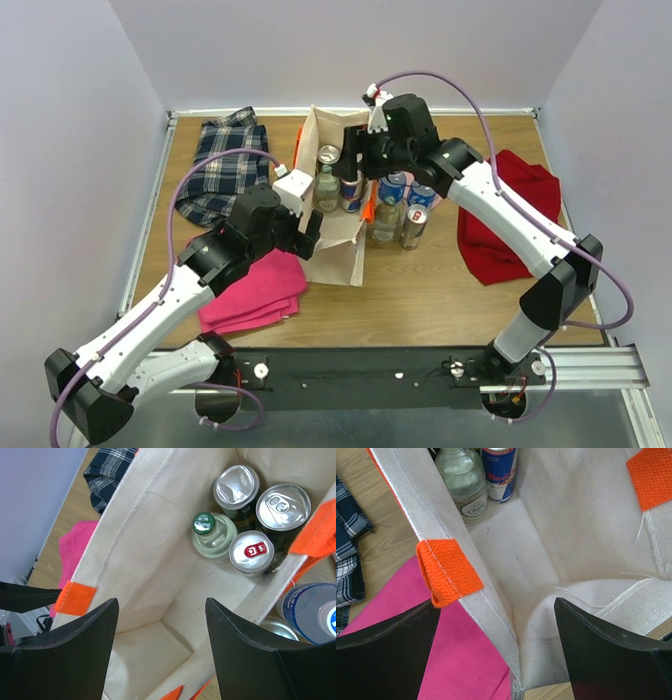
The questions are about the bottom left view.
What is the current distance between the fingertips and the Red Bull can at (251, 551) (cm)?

15.6 centimetres.

